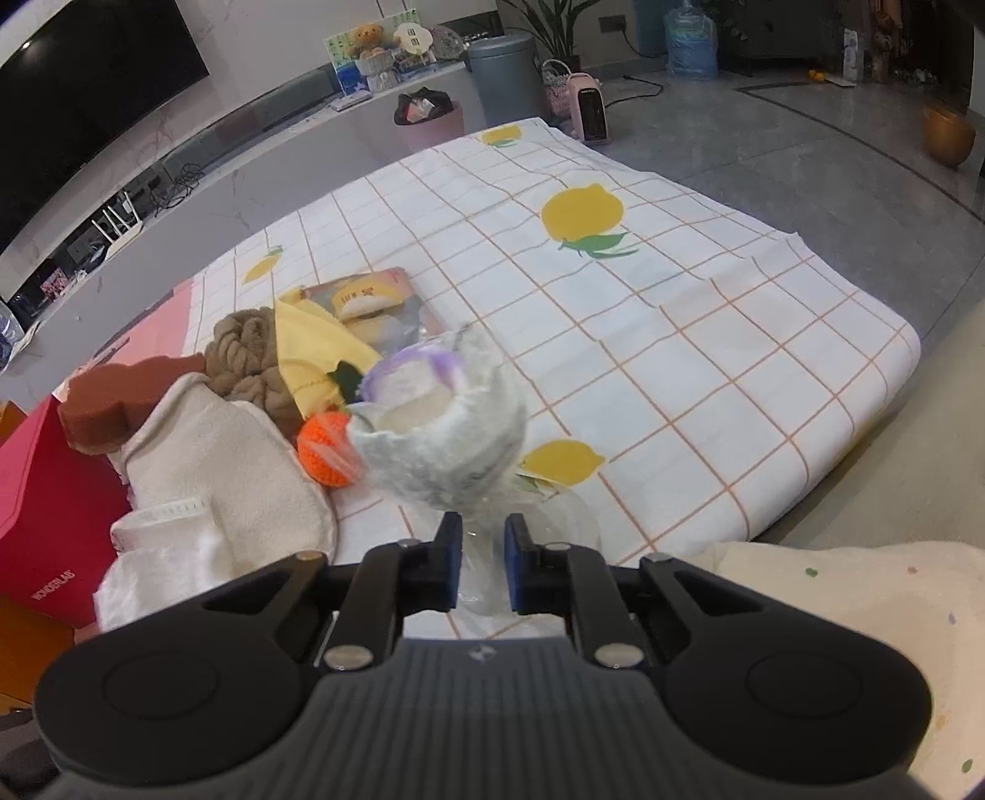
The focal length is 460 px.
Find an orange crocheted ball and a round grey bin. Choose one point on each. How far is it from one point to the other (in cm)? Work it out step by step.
Orange crocheted ball: pixel (316, 452), depth: about 23.7 cm
Round grey bin: pixel (505, 77), depth: about 123.6 cm
Gap across the image: about 115.3 cm
Depth gap = 123.6 - 23.7 = 99.9 cm
Straight-line distance = sqrt(gap across the image^2 + depth gap^2) = sqrt(115.3^2 + 99.9^2) = 152.6 cm
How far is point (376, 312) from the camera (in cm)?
29.6
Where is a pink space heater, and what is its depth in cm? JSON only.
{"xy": [590, 111], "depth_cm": 117.6}
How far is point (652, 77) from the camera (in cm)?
171.8
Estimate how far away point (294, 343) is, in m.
0.277
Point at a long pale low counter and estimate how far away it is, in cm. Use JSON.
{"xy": [249, 157], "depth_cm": 127.6}
